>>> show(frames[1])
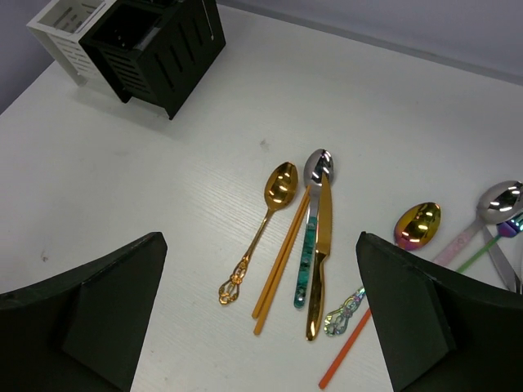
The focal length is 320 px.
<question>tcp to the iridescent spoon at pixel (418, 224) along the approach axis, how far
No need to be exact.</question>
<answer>approx. 6in</answer>
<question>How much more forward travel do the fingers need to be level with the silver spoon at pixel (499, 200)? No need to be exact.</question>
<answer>approx. 7in</answer>
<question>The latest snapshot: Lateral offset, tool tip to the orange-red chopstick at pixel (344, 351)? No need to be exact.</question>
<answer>right 4in</answer>
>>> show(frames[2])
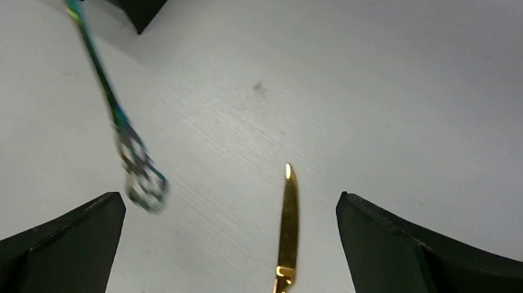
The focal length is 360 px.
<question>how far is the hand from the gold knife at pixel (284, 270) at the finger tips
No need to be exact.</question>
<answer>approx. 9in</answer>
